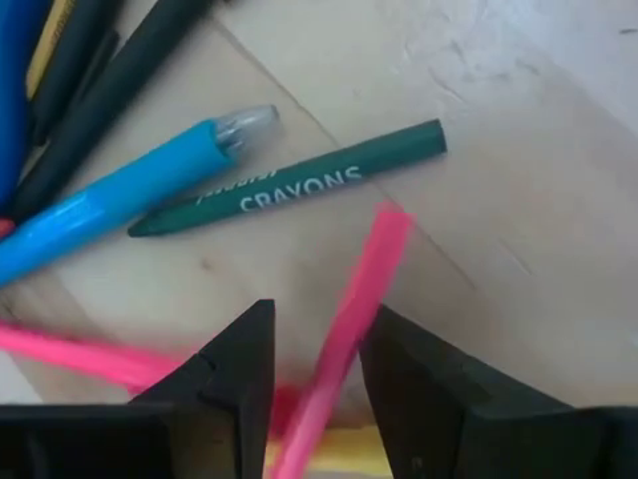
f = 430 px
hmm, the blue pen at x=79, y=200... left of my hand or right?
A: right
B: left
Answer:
B
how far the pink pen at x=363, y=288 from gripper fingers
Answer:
0.6 inches.
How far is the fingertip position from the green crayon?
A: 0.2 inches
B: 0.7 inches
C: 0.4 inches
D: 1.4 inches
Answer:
D
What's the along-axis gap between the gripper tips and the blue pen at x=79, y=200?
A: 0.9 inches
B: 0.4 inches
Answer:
A
